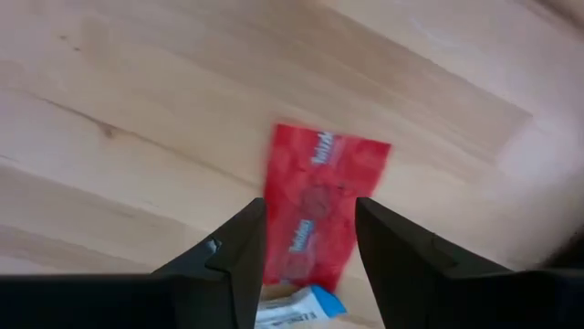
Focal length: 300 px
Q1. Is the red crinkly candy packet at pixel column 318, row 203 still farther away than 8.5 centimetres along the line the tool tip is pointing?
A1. Nope.

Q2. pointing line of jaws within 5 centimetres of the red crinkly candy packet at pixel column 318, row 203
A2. Yep.

